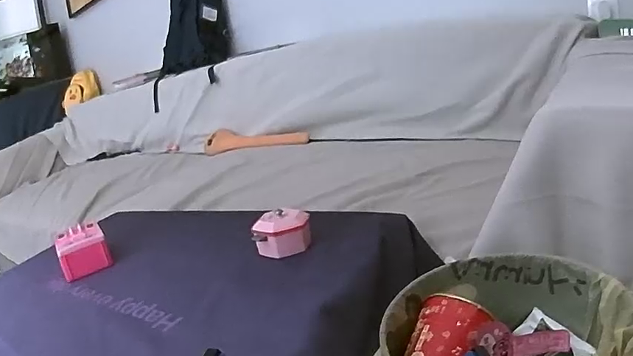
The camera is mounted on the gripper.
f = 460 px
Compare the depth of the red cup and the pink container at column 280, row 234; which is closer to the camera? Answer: the red cup
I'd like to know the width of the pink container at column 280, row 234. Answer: 6.5 centimetres
